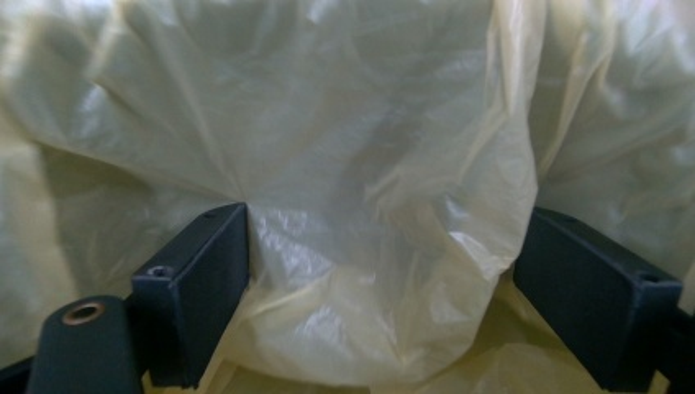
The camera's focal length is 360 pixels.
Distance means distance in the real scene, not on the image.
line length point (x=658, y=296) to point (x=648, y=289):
0.1 inches
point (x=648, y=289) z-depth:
2.5 inches
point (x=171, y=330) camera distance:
2.6 inches
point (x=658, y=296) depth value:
2.5 inches
